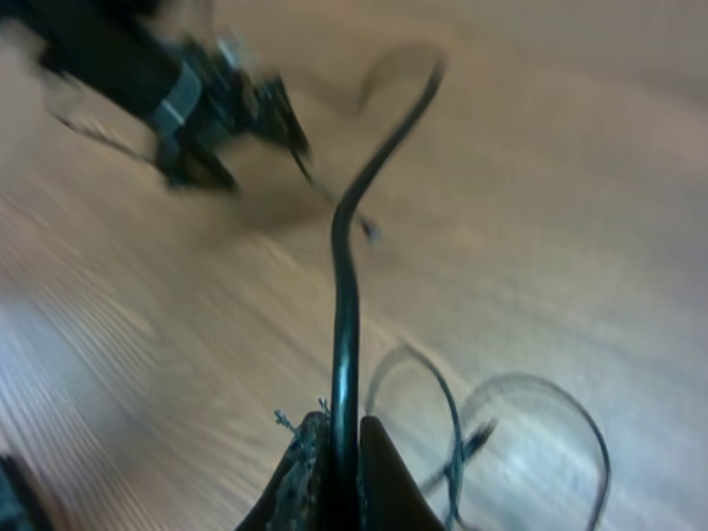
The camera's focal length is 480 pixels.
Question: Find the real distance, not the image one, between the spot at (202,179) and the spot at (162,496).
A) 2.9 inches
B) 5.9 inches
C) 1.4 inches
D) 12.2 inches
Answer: D

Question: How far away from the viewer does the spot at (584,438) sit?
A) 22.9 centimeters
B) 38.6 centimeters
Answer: B

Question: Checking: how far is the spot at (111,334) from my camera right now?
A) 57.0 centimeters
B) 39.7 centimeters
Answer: A

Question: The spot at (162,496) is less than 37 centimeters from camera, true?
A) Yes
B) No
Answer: B

